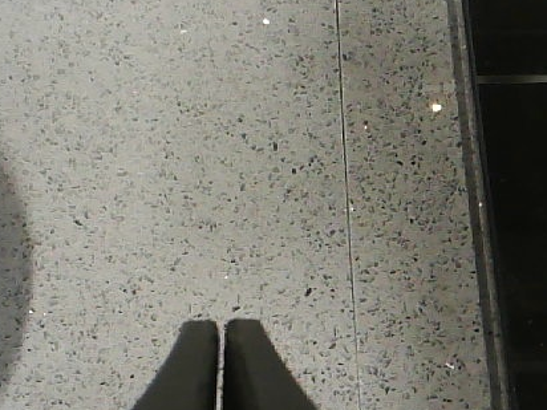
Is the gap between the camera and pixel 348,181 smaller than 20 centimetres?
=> No
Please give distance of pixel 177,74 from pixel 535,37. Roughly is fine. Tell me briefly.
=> About 17 centimetres apart.
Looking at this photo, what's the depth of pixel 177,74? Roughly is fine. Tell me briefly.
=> 31 centimetres.
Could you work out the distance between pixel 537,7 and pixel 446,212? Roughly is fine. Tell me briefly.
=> Estimated: 11 centimetres.
